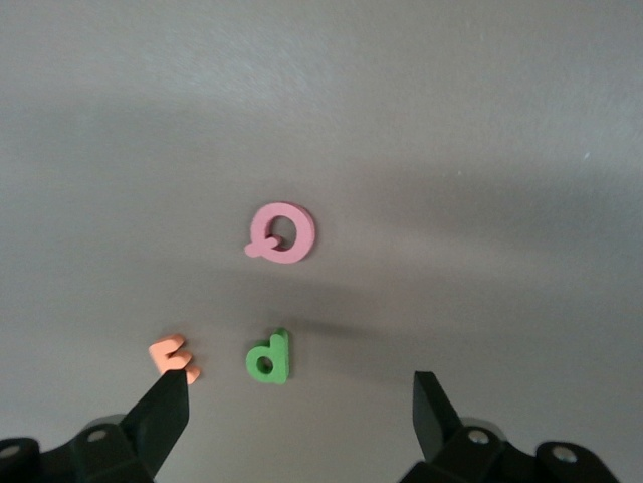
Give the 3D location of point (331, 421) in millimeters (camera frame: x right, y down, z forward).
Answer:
(4, 107, 237)

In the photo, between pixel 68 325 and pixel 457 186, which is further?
pixel 68 325

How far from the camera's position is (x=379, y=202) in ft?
0.643

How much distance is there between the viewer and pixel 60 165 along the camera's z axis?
0.221 metres

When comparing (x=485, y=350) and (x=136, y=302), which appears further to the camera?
(x=136, y=302)

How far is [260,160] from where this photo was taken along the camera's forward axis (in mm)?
200

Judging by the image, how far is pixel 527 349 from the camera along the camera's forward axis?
0.670ft

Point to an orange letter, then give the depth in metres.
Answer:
[173, 356], 0.236 metres

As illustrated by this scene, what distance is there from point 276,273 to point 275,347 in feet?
0.139

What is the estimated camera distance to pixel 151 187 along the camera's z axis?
0.215 m

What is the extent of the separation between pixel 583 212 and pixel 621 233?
2.0 centimetres

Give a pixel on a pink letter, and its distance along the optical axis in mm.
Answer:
(282, 231), 208 mm

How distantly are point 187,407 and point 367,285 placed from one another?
0.342 ft

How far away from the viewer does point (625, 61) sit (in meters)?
0.163

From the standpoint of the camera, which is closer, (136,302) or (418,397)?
(418,397)

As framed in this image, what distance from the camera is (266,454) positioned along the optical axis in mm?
253

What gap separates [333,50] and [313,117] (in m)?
0.031

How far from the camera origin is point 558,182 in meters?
0.180

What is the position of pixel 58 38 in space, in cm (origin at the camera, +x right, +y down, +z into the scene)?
(-13.8, -10.7, 20.0)
